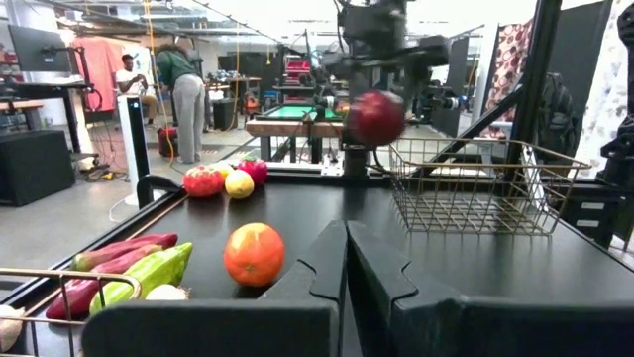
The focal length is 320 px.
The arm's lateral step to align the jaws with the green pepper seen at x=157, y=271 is 187 mm to the left.
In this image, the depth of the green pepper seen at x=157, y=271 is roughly 346 mm.
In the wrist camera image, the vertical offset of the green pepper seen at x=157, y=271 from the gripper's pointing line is 154 mm down.
